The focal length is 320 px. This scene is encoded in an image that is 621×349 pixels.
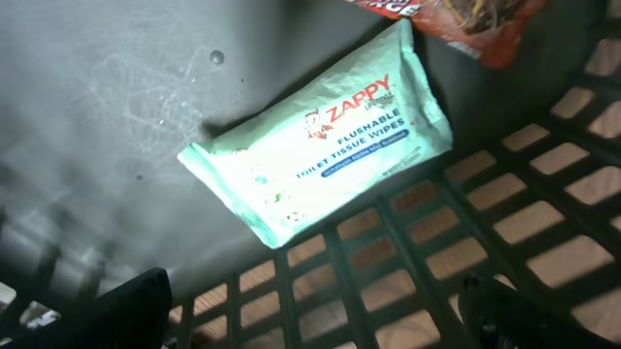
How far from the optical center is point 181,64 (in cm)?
15.2

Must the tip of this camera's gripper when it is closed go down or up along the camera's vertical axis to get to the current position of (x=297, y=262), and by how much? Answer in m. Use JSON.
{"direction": "down", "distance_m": 0.019}

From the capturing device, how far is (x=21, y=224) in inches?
7.21

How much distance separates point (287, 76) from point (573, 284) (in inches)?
5.98

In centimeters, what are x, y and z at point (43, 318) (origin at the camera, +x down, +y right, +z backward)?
(8.8, -16.5, -19.1)

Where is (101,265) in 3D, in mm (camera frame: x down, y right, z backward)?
(60, -140, -207)

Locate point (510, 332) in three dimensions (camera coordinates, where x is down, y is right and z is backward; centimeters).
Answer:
(3.6, 4.5, -7.2)

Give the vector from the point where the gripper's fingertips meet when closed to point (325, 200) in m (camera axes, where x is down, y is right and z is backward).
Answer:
(-0.020, 0.008, -0.078)

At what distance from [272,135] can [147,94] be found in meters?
0.07

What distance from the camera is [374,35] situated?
0.16 metres

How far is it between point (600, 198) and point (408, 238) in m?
0.08

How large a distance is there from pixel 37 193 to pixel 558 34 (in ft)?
0.97

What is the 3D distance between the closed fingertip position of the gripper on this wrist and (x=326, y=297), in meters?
0.08

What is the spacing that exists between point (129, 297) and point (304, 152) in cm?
9.9

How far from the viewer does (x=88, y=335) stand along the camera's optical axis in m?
0.06

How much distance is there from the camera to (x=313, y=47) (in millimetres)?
155

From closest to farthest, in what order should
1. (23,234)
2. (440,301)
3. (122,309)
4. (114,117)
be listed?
(122,309) → (440,301) → (114,117) → (23,234)

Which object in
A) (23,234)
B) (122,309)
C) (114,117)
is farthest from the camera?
(23,234)

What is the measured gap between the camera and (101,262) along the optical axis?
206mm

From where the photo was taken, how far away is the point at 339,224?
7.64 inches

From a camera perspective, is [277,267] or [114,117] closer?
[114,117]

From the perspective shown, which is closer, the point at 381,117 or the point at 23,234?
the point at 381,117

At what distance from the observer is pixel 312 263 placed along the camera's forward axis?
0.18 meters

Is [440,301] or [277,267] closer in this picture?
[440,301]

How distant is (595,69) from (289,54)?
159mm

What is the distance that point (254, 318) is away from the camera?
17.7cm

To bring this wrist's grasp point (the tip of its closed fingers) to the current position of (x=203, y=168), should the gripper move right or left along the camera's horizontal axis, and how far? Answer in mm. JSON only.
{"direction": "left", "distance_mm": 55}
